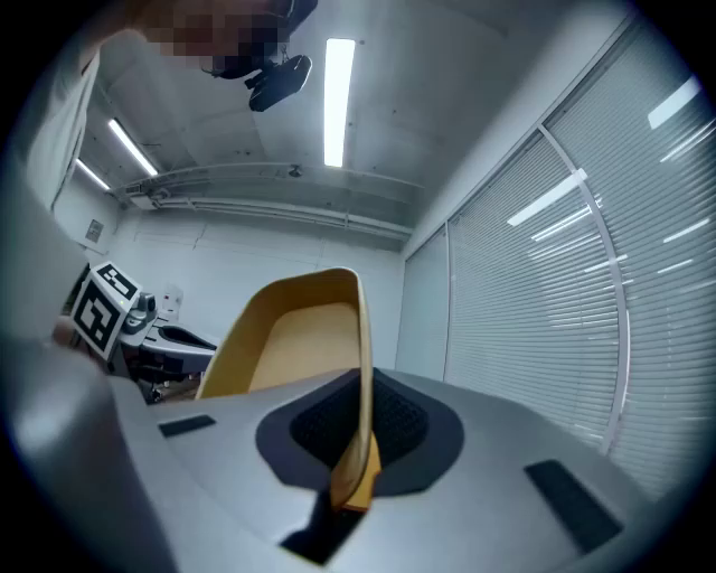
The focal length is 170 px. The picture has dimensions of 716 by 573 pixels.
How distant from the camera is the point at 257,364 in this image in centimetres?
13.5

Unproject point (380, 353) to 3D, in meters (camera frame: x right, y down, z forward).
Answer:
(0.283, 0.978, 2.306)

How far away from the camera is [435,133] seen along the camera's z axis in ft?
5.533

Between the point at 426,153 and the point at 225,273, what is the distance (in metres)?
3.707

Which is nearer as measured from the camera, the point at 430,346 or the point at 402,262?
the point at 430,346

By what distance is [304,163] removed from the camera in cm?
176.6

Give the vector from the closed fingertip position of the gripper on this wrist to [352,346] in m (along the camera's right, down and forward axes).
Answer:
(0.000, -0.001, 0.032)

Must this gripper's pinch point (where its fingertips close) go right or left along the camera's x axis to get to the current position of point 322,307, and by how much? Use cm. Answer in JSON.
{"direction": "left", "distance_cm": 3.2}

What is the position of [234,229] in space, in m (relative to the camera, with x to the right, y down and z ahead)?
(-2.396, -1.036, 2.673)

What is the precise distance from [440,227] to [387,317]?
1.455m

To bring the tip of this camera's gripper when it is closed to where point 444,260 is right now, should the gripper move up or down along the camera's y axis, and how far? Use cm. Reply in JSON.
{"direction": "up", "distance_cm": 28.6}

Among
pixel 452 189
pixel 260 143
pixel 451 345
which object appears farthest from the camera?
pixel 260 143

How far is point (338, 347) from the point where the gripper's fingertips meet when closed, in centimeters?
3.6

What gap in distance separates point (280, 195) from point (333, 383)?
3.352 meters

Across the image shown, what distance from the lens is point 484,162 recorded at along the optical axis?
0.969m

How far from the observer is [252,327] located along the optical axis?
14.4cm

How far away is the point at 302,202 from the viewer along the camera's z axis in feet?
8.792

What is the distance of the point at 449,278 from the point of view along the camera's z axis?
1.348m

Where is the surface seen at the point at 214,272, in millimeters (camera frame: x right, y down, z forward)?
(-2586, -215, 2420)

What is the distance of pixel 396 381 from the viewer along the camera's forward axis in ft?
0.273

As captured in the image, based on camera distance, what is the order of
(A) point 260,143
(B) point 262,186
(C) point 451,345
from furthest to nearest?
(B) point 262,186 → (A) point 260,143 → (C) point 451,345

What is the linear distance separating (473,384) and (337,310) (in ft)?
3.827

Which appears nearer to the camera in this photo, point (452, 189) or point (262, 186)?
point (452, 189)

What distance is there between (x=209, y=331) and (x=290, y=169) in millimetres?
2737

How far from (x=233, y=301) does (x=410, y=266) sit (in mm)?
2834

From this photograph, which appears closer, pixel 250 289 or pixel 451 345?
pixel 451 345

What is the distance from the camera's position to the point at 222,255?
99.03 inches
